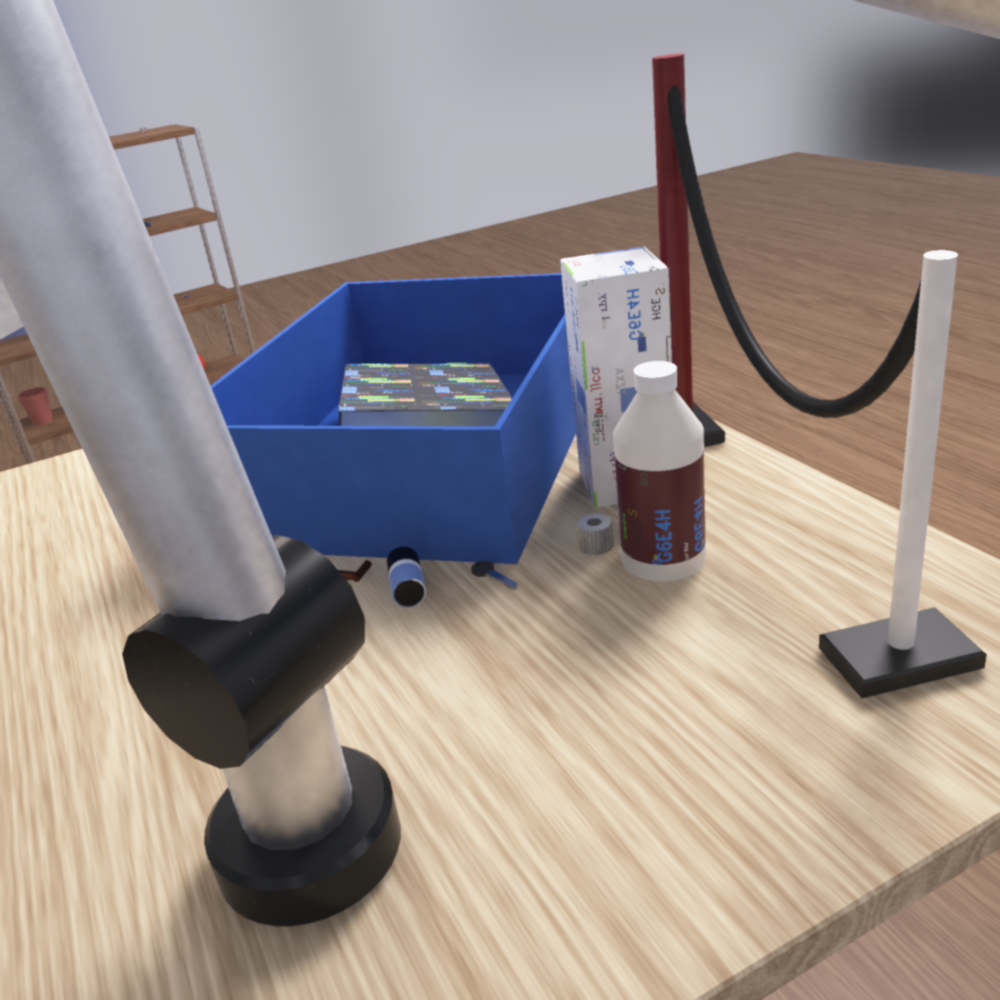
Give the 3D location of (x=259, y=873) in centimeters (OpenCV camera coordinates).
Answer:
(-12.1, 18.8, 48.1)

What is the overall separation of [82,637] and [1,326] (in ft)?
15.530

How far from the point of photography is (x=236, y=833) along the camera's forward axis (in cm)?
50.6

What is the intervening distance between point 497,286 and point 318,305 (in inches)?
7.91

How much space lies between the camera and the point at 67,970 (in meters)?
0.486

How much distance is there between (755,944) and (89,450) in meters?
0.378

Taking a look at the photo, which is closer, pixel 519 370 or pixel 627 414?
pixel 627 414

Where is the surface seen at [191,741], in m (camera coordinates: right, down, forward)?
(-0.146, 0.114, 0.451)

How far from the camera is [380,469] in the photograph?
758 millimetres

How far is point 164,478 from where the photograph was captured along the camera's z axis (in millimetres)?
400

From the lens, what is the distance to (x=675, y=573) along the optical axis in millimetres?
720

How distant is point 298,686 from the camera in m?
0.444

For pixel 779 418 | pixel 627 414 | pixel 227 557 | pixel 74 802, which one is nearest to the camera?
pixel 227 557

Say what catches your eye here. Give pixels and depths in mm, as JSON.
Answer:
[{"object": "gear", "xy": [595, 534], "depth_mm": 758}, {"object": "battery", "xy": [406, 577], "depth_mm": 723}]

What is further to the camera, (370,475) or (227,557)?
(370,475)

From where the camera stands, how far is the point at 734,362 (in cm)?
339.7

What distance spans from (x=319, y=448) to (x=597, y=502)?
0.795 feet

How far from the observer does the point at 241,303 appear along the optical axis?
2.547m
